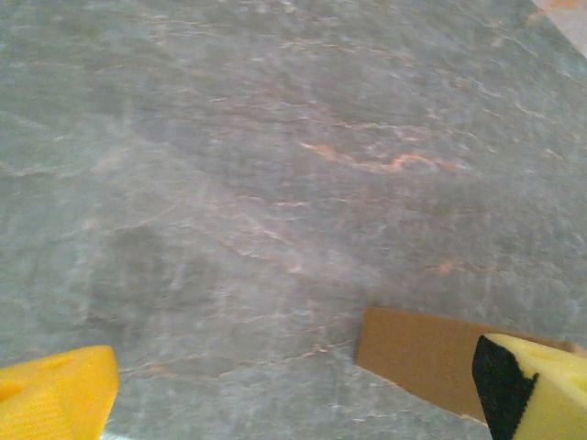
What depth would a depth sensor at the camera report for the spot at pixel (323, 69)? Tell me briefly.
Roughly 30.9 cm.
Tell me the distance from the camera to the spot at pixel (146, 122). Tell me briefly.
25.3 cm, roughly.
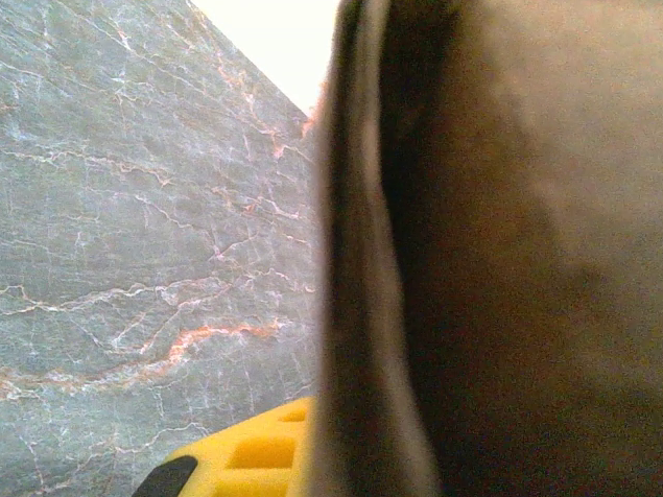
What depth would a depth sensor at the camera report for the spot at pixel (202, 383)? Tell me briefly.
Roughly 20.7 cm.
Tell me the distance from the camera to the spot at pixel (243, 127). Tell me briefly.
32.2 cm, roughly.
